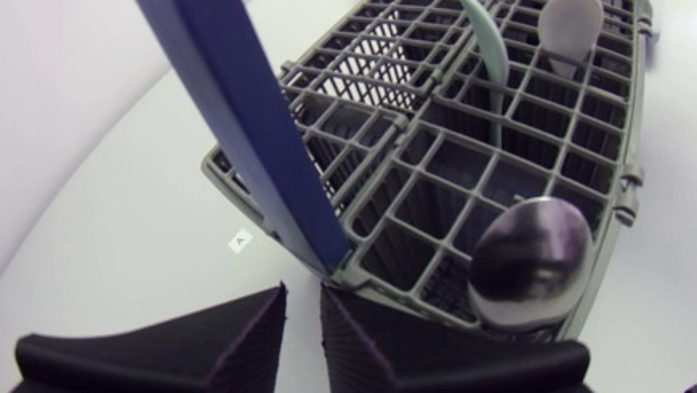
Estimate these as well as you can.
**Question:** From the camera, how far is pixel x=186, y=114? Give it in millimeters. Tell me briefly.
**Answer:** From the viewpoint of this photo, pixel x=186, y=114 is 405 mm away.

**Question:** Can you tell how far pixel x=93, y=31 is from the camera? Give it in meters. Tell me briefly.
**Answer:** From the viewpoint of this photo, pixel x=93, y=31 is 0.395 m away.

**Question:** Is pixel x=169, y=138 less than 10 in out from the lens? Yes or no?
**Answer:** No

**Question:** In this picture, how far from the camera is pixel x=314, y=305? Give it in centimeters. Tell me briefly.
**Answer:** Pixel x=314, y=305 appears at a camera distance of 22.4 cm.

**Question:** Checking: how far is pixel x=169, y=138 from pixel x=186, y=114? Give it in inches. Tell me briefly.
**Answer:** The 3D distance between pixel x=169, y=138 and pixel x=186, y=114 comes to 1.5 in.

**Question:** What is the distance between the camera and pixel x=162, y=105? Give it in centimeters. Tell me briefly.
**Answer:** Looking through the camera, pixel x=162, y=105 is about 44.5 cm away.

